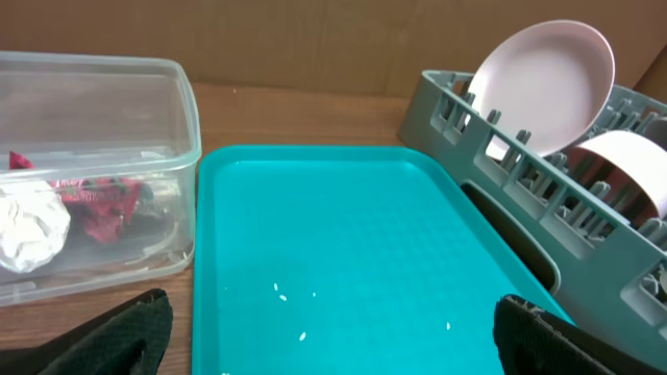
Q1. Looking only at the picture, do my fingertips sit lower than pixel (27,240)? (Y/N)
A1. Y.

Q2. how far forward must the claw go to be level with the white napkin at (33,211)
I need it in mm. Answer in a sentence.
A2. To be level with the white napkin at (33,211), the gripper must still advance 122 mm.

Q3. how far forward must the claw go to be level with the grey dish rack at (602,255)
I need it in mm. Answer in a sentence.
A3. To be level with the grey dish rack at (602,255), the gripper must still advance 155 mm.

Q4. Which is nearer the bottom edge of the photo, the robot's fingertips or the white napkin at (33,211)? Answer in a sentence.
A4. The robot's fingertips are nearer the bottom of the photo than the white napkin at (33,211).

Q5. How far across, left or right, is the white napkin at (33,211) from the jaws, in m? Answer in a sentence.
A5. Measured left/right from the fingertips, the white napkin at (33,211) sits 0.199 m left.

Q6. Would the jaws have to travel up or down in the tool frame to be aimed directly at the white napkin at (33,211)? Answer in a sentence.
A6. For pointing at the white napkin at (33,211), the required vertical shift in the tool frame is down.

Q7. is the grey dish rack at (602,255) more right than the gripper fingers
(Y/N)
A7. Y

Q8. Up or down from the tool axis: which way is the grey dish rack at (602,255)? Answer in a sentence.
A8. For pointing at the grey dish rack at (602,255), the required vertical shift in the end effector's frame is down.

